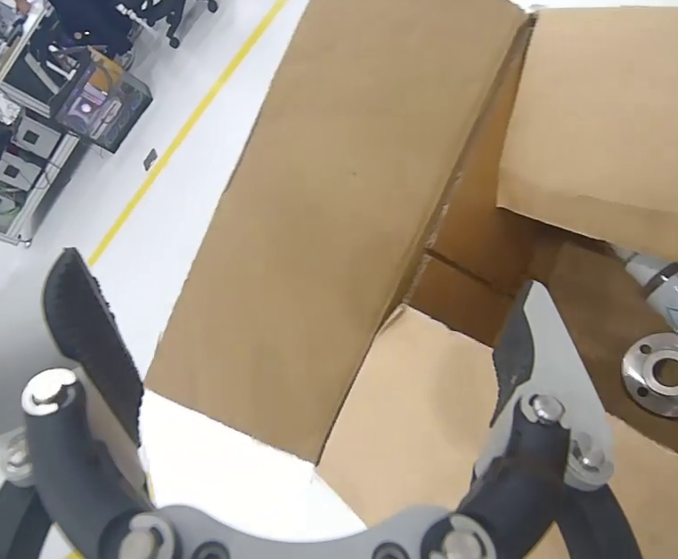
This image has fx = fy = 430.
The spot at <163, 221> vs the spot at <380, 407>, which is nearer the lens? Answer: The spot at <380, 407>.
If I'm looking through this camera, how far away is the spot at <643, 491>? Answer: 17.2 centimetres.
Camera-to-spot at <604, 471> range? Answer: 8.2 centimetres.
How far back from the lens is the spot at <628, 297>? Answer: 33.5 centimetres.
